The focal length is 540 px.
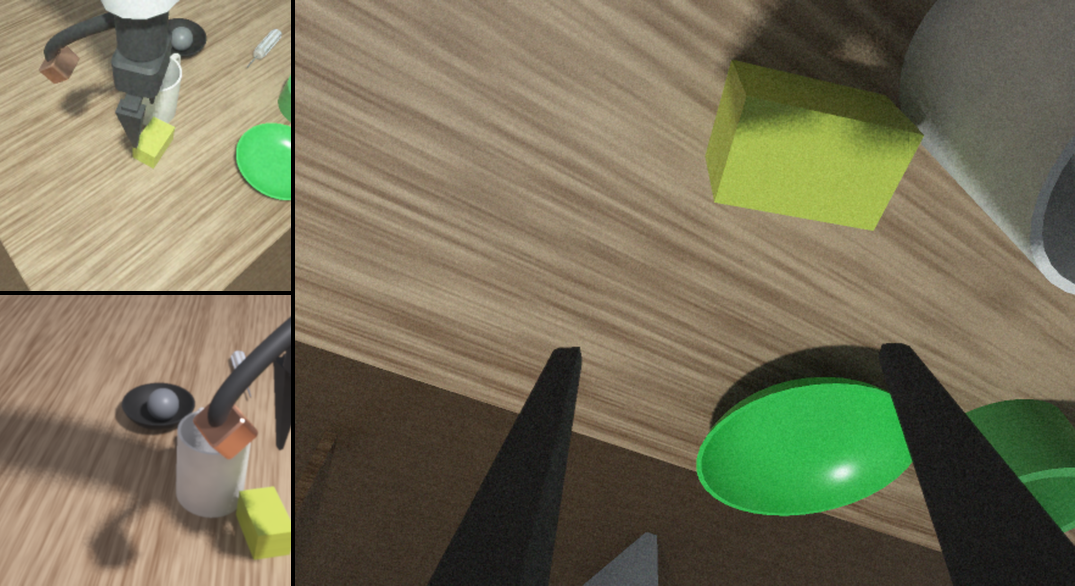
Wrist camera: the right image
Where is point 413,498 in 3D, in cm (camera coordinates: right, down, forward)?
(-94.7, 71.3, 188.0)

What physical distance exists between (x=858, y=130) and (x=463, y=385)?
24.0 cm

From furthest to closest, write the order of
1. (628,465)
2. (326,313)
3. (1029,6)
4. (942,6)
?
(628,465)
(326,313)
(942,6)
(1029,6)

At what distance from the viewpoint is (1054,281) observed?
150 millimetres

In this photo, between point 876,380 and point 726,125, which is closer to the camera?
point 726,125

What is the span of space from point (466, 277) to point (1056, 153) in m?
0.227

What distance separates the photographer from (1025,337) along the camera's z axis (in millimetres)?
299

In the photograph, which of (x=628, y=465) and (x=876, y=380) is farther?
(x=628, y=465)

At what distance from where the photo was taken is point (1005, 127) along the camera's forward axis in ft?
0.469

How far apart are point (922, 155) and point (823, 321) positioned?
0.312 feet

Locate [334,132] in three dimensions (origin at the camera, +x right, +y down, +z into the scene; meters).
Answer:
(-0.132, -0.061, 0.203)

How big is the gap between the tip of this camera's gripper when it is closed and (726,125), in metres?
0.103

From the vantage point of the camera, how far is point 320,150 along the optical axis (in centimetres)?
20.8

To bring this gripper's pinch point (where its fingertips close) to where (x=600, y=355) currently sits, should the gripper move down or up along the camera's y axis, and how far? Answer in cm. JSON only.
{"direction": "down", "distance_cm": 2.1}

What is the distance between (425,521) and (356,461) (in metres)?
0.407

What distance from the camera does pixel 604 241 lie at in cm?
24.2

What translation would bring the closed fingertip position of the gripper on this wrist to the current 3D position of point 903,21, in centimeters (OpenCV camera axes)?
(6.8, -10.8, 7.8)

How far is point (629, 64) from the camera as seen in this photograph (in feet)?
0.636

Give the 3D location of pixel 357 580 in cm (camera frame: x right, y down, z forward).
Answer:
(-136.8, 120.0, 225.1)

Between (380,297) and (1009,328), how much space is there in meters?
0.324

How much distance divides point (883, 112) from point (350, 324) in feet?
0.846

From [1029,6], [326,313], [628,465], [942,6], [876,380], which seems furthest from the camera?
[628,465]

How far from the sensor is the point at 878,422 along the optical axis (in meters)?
0.325

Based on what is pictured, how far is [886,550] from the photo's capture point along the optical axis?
236.4 centimetres

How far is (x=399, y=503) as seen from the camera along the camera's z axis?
190.0cm

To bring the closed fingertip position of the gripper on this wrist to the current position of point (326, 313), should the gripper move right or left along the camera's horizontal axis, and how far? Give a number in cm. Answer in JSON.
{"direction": "left", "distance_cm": 18.1}

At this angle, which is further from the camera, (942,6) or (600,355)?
(600,355)
